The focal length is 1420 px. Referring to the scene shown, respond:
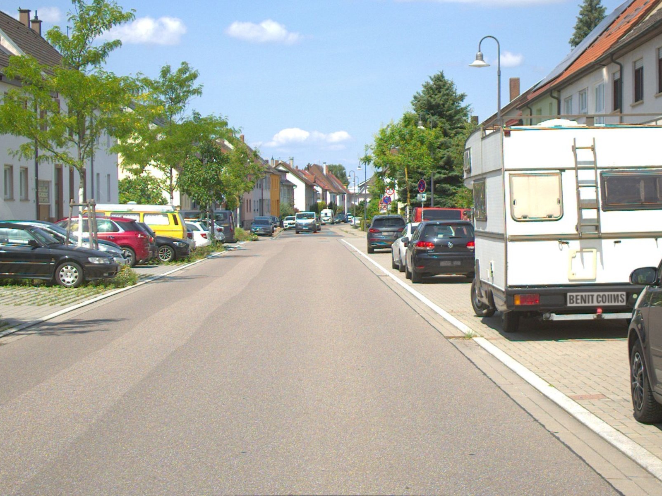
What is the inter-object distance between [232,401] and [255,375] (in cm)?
182

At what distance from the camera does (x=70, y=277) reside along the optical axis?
3199 centimetres

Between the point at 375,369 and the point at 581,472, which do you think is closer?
the point at 581,472

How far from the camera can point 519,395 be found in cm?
1241

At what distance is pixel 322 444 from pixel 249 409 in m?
1.81

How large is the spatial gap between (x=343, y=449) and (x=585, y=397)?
3374mm

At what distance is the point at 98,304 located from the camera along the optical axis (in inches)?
1017

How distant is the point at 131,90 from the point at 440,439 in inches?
1019

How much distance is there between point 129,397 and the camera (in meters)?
12.2

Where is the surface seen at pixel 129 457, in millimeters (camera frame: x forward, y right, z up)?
(9113, -1298, -1339)

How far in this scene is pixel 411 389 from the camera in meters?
12.7

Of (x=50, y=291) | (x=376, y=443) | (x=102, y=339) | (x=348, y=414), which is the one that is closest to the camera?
(x=376, y=443)

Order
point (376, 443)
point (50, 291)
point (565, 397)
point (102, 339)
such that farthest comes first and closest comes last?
point (50, 291) → point (102, 339) → point (565, 397) → point (376, 443)

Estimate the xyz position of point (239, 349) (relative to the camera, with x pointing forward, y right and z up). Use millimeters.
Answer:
(16545, -1067, -1175)

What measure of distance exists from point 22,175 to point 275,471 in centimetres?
5051

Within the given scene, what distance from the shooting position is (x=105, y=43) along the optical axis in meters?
33.8

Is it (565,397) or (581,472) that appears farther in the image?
(565,397)

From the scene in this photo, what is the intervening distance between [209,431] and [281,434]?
59 cm

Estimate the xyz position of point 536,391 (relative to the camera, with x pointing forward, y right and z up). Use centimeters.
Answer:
(1274, 185, -128)

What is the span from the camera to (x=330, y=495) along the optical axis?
313 inches

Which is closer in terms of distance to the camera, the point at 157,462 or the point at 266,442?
the point at 157,462

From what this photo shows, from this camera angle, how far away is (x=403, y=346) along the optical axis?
17.0 m

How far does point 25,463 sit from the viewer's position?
8.87 meters
